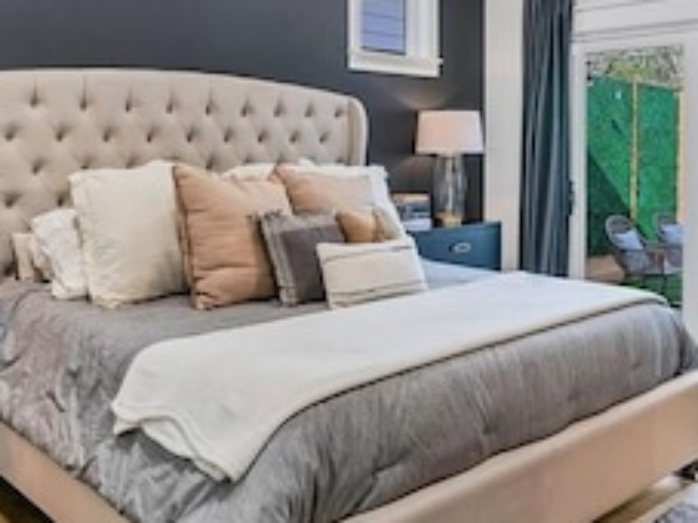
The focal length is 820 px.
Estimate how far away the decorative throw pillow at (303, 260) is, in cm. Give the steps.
Edges: (298, 214), (298, 305)
Actual size: about 32.8 cm
Size in the image = 305 - 214 = 91 px
Distance = focal length * actual size / size in the image = 820 * 32.8 / 91 = 295.6 cm
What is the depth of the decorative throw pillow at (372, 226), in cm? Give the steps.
Edges: (333, 211), (411, 243)
Actual size: about 32.3 cm
Size in the image = sqrt((411 - 333)^2 + (243 - 211)^2) = 84 px
Distance = focal length * actual size / size in the image = 820 * 32.3 / 84 = 315.3 cm
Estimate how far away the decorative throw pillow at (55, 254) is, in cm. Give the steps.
Edges: (50, 210), (66, 300)
Actual size: about 34.7 cm
Size in the image = sqrt((66 - 50)^2 + (300 - 210)^2) = 91 px
Distance = focal length * actual size / size in the image = 820 * 34.7 / 91 = 312.7 cm
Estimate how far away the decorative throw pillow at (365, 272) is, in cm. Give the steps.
Edges: (321, 278), (420, 259)
Actual size: about 35.8 cm
Size in the image = sqrt((420 - 321)^2 + (278 - 259)^2) = 101 px
Distance = focal length * actual size / size in the image = 820 * 35.8 / 101 = 290.7 cm
